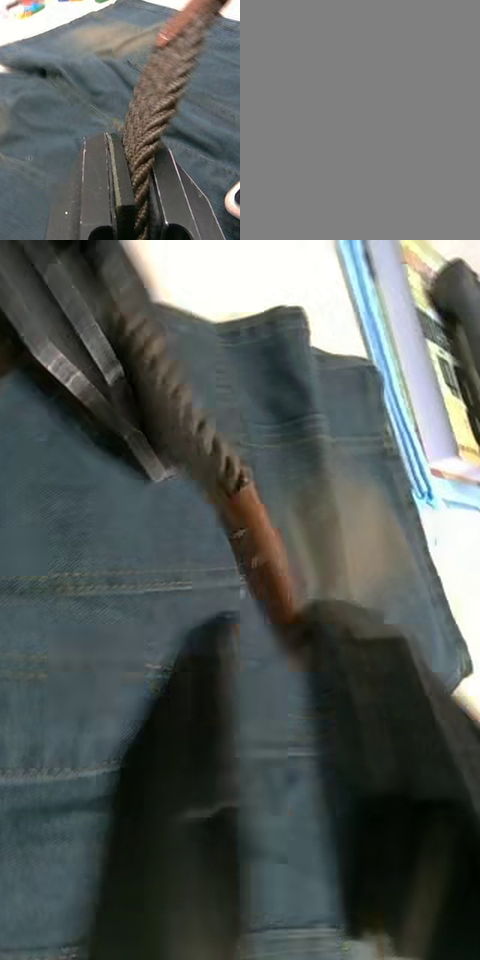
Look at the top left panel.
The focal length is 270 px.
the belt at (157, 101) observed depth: 7.1 centimeters
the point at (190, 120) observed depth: 24.7 centimeters
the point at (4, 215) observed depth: 20.1 centimeters
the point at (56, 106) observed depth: 29.4 centimeters
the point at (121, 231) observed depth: 6.1 centimeters
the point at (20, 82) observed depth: 34.5 centimeters
